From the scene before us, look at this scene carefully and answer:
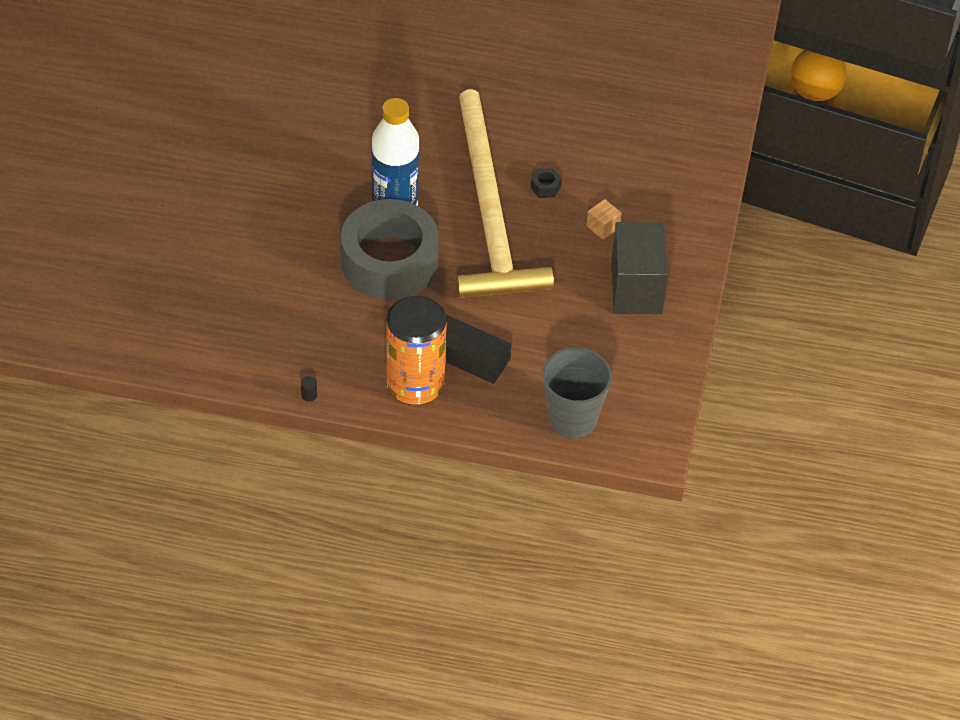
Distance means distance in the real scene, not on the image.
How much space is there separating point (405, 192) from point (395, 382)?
0.266 metres

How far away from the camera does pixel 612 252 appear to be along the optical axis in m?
3.230

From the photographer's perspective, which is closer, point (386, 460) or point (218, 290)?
point (218, 290)

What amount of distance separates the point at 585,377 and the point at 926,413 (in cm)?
123.2

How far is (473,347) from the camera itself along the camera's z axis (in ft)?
10.263

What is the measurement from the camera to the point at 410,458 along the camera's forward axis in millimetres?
4108

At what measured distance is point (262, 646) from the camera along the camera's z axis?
153.68 inches

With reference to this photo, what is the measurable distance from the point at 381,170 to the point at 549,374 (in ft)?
1.103

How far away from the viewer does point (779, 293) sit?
4321 mm

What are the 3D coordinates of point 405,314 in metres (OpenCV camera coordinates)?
(-0.082, -0.050, 3.036)

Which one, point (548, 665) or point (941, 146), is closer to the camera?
point (548, 665)

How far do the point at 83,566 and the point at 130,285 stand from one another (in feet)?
2.874

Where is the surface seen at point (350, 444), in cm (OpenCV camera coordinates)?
(-19.3, 12.6, 412.1)

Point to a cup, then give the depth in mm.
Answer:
[575, 390], 3108 mm

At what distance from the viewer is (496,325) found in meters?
3.186

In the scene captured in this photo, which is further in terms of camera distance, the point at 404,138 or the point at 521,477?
the point at 521,477

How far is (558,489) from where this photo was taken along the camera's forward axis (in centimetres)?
408.2

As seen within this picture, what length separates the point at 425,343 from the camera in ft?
9.912

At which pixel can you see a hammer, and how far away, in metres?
(492, 218), 3.250 metres
